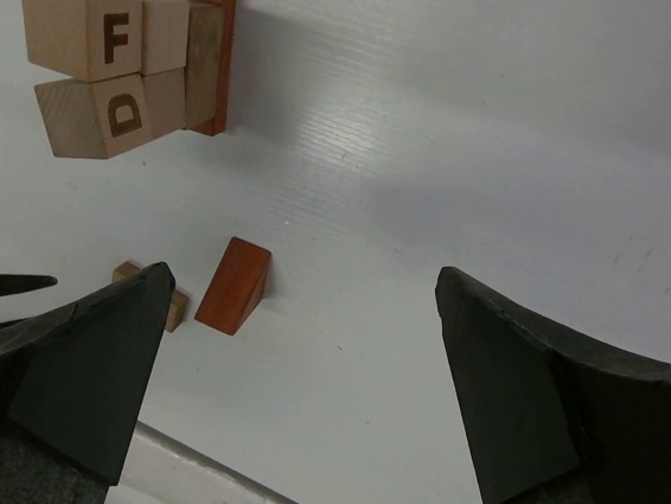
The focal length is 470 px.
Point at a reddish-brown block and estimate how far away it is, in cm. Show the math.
Location: (234, 295)
Opposite edges: (218, 329), (256, 246)
Size in pixels = sqrt((256 - 218)^2 + (329 - 246)^2) = 91 px
Actual size: about 5.8 cm
Distance = focal length * actual size / size in pixels = 470 * 5.8 / 91 = 30.0 cm
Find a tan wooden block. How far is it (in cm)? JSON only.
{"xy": [81, 24], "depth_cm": 16.4}
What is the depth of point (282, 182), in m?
0.285
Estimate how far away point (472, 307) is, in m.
0.114
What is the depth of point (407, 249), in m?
0.274
